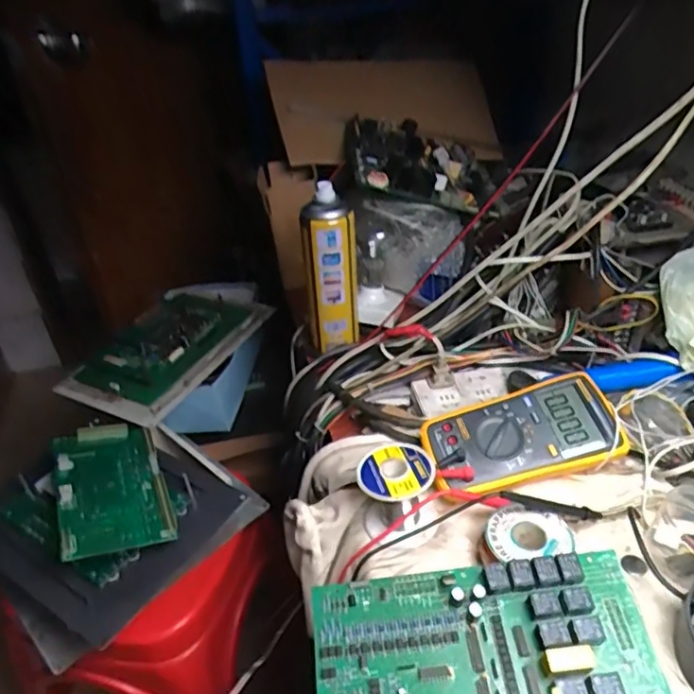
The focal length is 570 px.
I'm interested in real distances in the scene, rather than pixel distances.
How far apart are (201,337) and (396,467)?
51.9 cm

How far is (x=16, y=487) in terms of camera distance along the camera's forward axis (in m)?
0.722

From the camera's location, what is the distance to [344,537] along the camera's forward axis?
516mm

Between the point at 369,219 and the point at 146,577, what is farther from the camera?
the point at 369,219

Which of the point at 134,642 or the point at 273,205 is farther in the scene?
the point at 273,205

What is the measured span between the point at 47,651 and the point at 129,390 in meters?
0.347

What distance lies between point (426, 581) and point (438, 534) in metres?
0.069

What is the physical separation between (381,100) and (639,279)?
1.712ft

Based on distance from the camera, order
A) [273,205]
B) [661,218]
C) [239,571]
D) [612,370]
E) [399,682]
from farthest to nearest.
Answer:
1. [273,205]
2. [239,571]
3. [661,218]
4. [612,370]
5. [399,682]

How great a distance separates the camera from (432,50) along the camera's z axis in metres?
0.906

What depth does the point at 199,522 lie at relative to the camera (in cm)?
70.2

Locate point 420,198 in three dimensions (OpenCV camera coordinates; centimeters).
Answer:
(9.8, -19.9, 76.7)

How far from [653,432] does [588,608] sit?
22.9 centimetres

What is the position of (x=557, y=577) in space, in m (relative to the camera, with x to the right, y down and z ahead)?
(0.149, 0.164, 0.408)

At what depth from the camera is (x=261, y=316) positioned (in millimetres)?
953

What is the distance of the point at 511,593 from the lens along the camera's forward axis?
416mm

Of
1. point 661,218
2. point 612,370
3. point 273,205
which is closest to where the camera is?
point 612,370

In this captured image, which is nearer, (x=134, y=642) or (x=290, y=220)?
(x=134, y=642)

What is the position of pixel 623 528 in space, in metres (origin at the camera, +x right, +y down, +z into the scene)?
(0.234, 0.153, 0.486)

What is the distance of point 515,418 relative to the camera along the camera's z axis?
53.6cm

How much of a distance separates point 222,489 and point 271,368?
0.974 feet

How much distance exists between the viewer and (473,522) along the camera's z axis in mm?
509

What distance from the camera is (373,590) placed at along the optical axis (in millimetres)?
425
